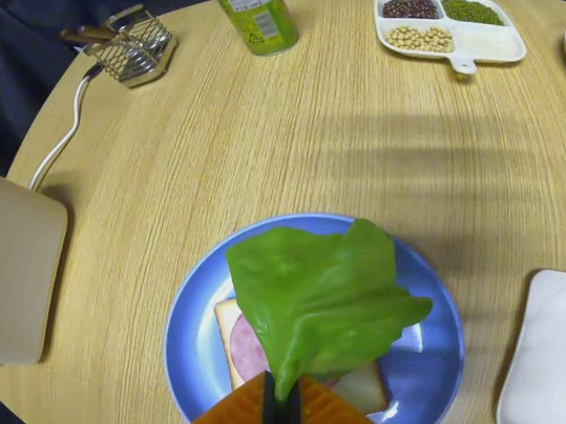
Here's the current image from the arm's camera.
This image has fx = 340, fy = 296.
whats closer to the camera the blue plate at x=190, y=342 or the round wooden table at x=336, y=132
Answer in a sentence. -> I'd say the blue plate.
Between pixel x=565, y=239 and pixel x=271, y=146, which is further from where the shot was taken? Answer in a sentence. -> It would be pixel x=271, y=146.
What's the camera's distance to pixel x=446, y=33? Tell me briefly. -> Approximately 11.6 inches.
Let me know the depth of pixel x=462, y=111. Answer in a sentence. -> The depth is 10.5 inches.
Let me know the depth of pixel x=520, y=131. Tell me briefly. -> 9.5 inches from the camera.
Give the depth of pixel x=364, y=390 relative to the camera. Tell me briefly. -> 7.2 inches.
